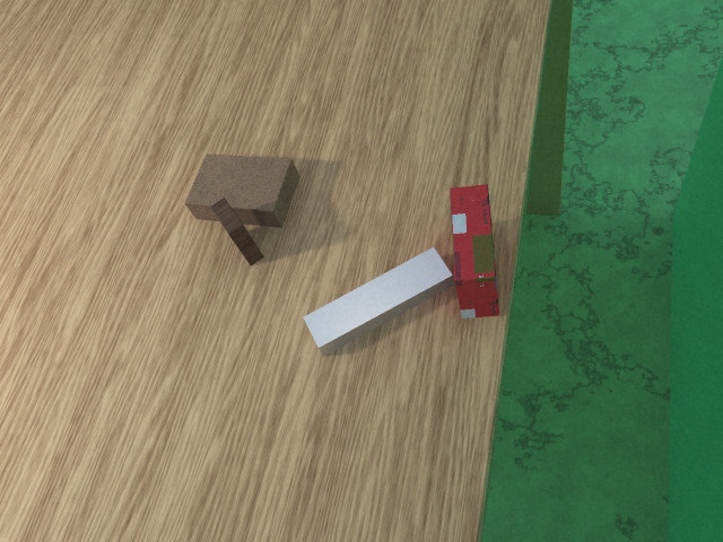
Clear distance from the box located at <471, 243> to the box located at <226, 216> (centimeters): 18 cm
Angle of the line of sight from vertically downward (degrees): 32 deg
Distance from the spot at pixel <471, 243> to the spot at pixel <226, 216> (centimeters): 22 cm
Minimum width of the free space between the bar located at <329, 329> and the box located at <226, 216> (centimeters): 9 cm
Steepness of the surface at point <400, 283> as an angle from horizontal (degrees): 0 deg
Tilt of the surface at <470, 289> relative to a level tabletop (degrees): 90 deg
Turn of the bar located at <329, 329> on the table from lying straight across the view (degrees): 26 deg
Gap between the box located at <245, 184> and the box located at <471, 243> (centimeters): 17 cm
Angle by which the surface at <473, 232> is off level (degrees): 0 deg
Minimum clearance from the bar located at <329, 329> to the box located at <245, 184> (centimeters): 11 cm
